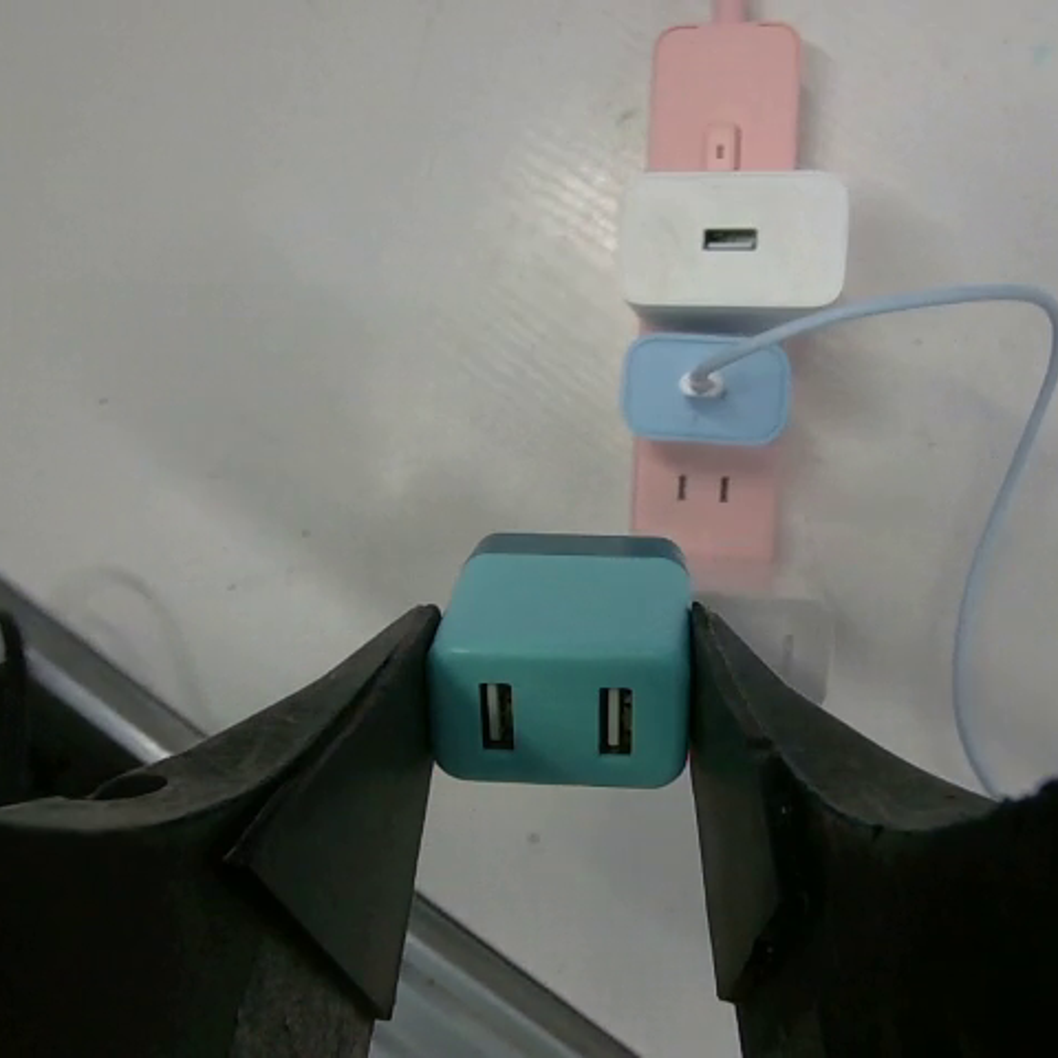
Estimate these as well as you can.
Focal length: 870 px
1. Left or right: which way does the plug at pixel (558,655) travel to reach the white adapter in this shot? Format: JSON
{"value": "right"}
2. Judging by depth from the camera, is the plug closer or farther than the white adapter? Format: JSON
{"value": "closer"}
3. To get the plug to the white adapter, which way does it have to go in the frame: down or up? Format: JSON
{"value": "up"}
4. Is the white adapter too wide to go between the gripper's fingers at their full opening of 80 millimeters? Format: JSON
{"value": false}
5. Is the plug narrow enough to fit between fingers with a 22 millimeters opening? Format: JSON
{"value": false}
